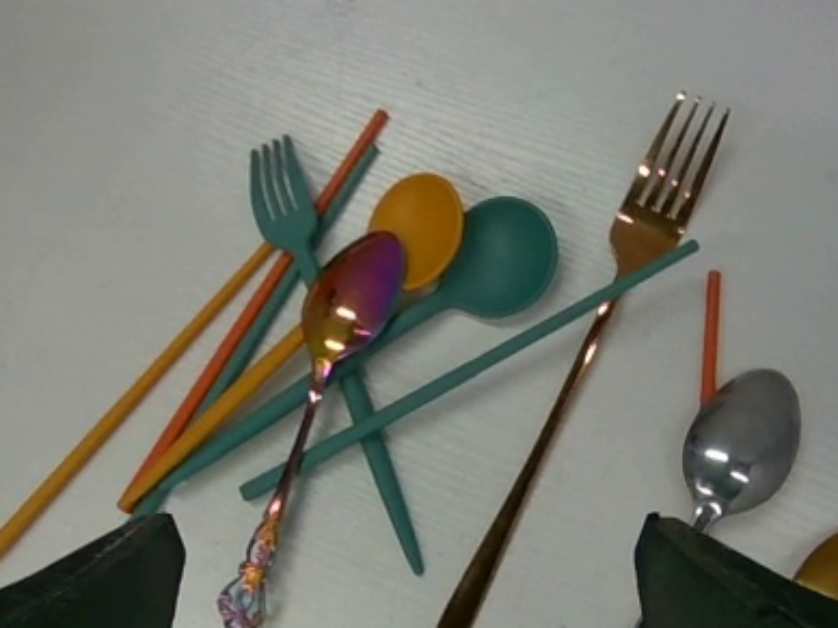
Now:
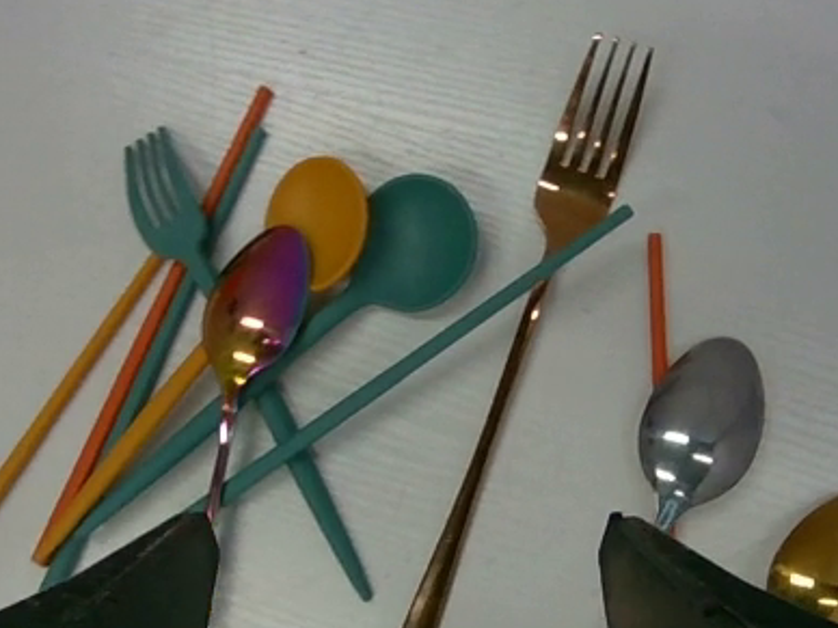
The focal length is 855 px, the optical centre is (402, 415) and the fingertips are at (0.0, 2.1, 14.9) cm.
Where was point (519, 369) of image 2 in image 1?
[581, 379]
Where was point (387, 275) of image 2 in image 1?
[472, 283]
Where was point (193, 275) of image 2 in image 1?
[298, 265]
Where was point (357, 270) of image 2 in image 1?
[446, 276]
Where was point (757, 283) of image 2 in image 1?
[803, 325]
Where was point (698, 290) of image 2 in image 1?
[749, 325]
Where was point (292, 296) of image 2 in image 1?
[385, 293]
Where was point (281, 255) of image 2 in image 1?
[379, 257]
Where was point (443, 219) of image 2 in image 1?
[529, 238]
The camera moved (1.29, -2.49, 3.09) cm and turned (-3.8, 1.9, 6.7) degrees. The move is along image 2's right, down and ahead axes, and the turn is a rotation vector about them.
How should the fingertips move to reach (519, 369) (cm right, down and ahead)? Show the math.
Match in image 1: (581, 379)
Lens distortion: small
With the camera's turn undone = (581, 379) rotated by (3.8, -1.9, -6.7) degrees = (544, 303)
Shift in y = 303 - 369 = -66 px
Pixels from centre = 303 - 415 = -112 px
Depth = (focal length * move down - pixels from centre * move ahead) / shift = (855 * (-2.49) - (-112) * 3.09) / (-66) = (-2128.95 - (-346.08)) / (-66) = -1782.87 / (-66) = 27.0 cm
Right of the camera = (x - centre x) * depth / focal length = (519 - 402) * 27.0 / 855 = 3.7 cm
Down from the camera = (y - centre y) * depth / focal length = (369 - 415) * 27.0 / 855 = -1.5 cm
Offset = (right, down, depth) - fingertips = (3.7, -1.5, 27.0) - (0.0, 2.1, 14.9) = (3.7, -3.6, 12.1) cm
Between the fingers? no
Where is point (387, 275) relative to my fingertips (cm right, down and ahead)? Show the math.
Match in image 1: (472, 283)
Lens distortion: small
With the camera's turn undone = (472, 283) rotated by (3.8, -1.9, -6.7) degrees = (425, 219)
Shift in y = 219 - 275 = -56 px
Pixels from centre = 219 - 415 = -196 px
Depth = (focal length * move down - pixels from centre * move ahead) / shift = (855 * (-2.49) - (-196) * 3.09) / (-56) = (-2128.95 - (-605.64)) / (-56) = -1523.31 / (-56) = 27.2 cm
Right of the camera = (x - centre x) * depth / focal length = (387 - 402) * 27.2 / 855 = -0.5 cm
Down from the camera = (y - centre y) * depth / focal length = (275 - 415) * 27.2 / 855 = -4.5 cm
Offset = (right, down, depth) - fingertips = (-0.5, -4.5, 27.2) - (0.0, 2.1, 14.9) = (-0.5, -6.6, 12.3) cm
Between the fingers? no
